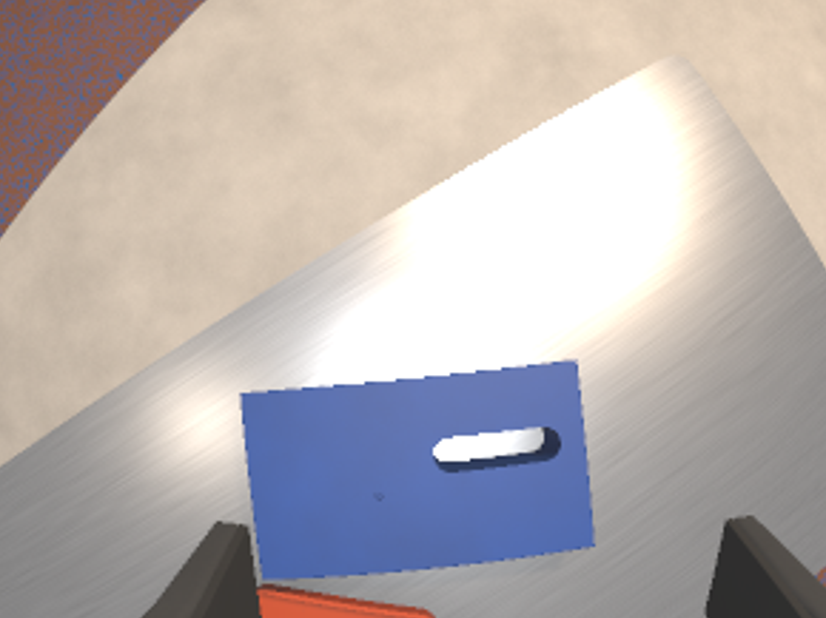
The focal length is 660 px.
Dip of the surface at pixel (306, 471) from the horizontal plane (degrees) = 0
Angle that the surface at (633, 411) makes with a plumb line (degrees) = 90
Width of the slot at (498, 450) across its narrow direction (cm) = 1.8
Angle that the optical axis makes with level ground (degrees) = 84
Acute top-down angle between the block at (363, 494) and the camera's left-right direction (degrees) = 6
